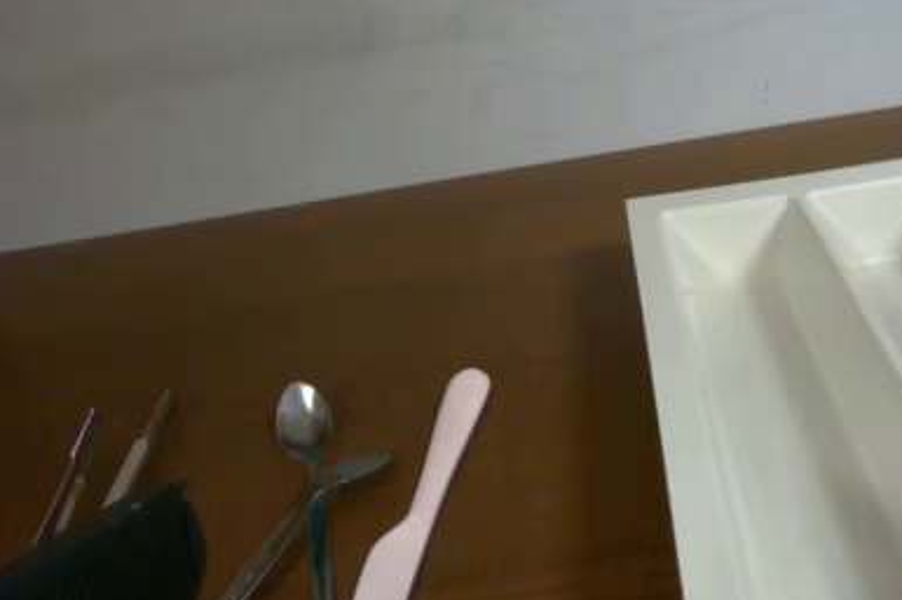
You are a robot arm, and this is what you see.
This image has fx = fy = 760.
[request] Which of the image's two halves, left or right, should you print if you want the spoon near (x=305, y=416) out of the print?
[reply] right
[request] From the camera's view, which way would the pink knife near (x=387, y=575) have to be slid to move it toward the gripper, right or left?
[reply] right
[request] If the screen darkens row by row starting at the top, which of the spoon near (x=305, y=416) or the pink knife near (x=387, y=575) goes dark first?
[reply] the spoon
